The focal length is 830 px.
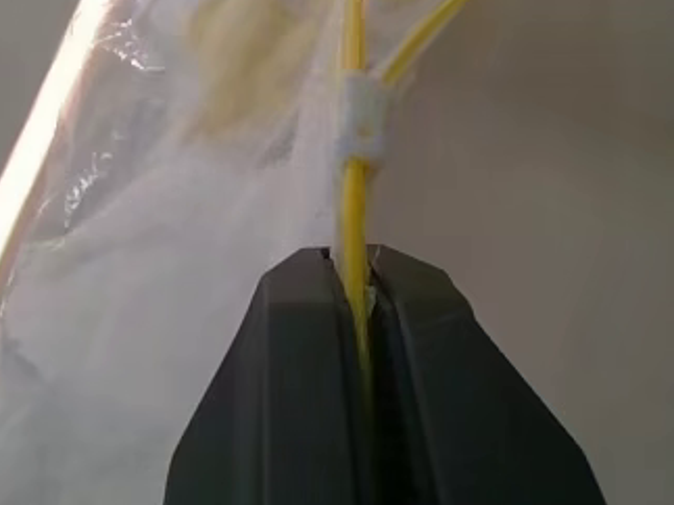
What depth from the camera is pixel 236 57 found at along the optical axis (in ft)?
0.729

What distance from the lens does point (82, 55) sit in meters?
0.297

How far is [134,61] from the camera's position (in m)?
0.256

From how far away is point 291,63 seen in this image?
20.8 cm

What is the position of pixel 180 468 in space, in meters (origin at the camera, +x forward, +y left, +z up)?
(0.068, 0.013, -0.018)

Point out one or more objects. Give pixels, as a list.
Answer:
- clear plastic bag [203, 97]

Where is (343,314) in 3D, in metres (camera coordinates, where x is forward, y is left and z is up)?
(0.079, 0.000, -0.006)

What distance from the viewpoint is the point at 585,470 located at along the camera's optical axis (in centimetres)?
6.8

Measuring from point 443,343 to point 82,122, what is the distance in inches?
8.40

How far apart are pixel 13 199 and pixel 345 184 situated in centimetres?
22.0

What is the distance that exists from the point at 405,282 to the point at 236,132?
0.435 ft

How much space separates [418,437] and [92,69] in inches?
9.24

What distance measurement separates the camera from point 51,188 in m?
0.257

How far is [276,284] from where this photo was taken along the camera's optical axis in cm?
8.4

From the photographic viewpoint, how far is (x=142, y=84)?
24.7 cm
